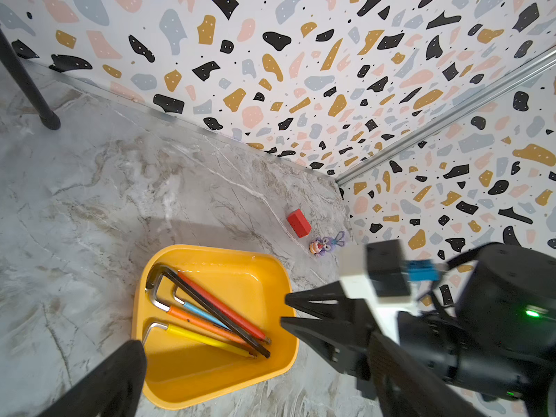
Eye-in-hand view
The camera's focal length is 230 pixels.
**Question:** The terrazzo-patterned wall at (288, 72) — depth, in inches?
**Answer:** roughly 18.1 inches

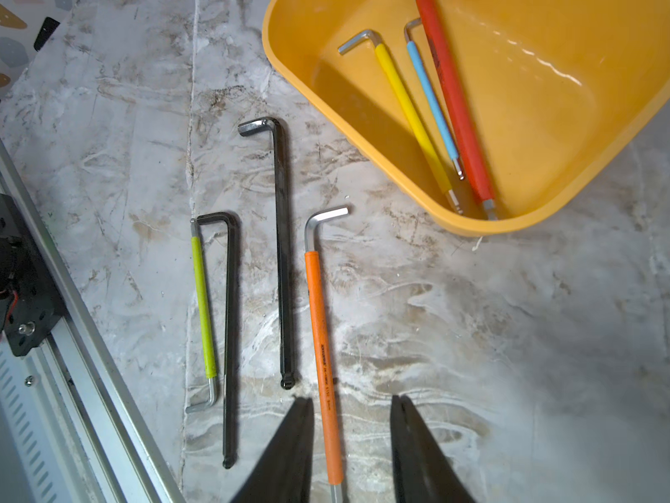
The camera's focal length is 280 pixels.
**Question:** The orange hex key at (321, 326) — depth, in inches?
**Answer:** roughly 8.7 inches

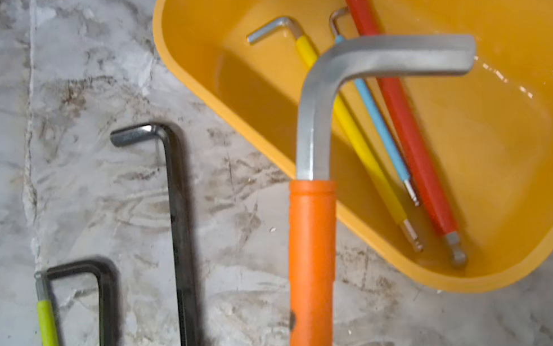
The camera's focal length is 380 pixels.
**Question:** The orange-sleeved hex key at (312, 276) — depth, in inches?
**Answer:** roughly 3.2 inches

